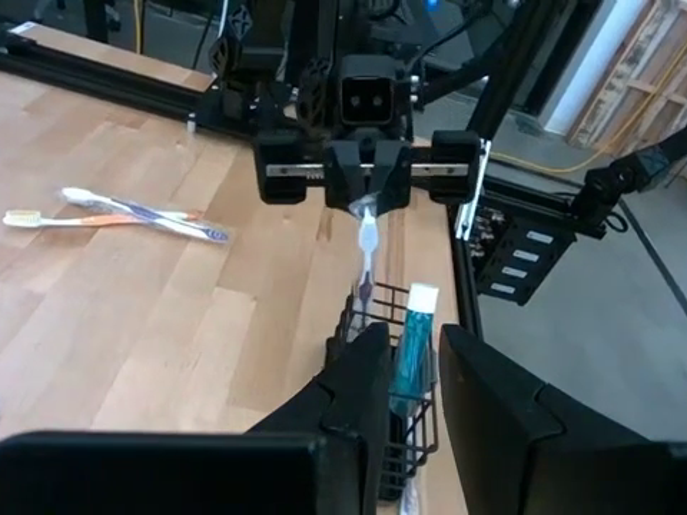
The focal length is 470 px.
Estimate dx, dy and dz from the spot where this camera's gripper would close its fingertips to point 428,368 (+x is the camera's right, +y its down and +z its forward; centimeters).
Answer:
(5.5, 7.2, 27.4)

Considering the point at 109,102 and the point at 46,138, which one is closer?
the point at 46,138

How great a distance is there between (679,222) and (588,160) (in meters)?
0.76

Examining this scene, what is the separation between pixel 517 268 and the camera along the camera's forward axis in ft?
2.77

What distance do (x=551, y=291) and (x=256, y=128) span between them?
74.53 inches

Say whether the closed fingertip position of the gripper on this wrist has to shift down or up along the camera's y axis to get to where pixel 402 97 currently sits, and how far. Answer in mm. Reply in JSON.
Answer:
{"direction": "up", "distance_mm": 154}

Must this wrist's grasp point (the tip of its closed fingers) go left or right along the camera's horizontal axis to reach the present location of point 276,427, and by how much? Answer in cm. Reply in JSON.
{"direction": "left", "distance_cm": 2.5}

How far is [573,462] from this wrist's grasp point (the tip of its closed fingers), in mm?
62

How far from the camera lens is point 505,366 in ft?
0.26

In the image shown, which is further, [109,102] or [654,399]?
[654,399]

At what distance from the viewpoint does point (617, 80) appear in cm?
328.5

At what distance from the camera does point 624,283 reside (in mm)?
2395

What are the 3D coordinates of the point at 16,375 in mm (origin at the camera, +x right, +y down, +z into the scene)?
(-270, 98, 394)

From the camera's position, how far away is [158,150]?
665mm

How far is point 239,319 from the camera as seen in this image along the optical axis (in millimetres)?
491

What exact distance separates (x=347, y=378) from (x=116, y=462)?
0.04 metres

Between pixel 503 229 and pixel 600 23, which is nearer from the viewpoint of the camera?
pixel 503 229

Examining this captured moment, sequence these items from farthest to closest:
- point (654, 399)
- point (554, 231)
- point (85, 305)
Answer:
point (654, 399), point (554, 231), point (85, 305)

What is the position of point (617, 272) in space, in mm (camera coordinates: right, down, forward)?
(1514, 83, 2462)

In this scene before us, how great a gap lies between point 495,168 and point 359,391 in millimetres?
3130

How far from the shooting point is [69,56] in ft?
2.47

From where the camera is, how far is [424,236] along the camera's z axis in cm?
68.1

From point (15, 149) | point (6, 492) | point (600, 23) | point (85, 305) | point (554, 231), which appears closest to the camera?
point (6, 492)

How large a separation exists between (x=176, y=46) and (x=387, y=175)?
2.88 m

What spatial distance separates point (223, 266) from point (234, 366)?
0.440 feet

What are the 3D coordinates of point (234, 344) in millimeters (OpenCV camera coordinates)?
(-108, 86, 467)

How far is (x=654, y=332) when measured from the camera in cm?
216.0
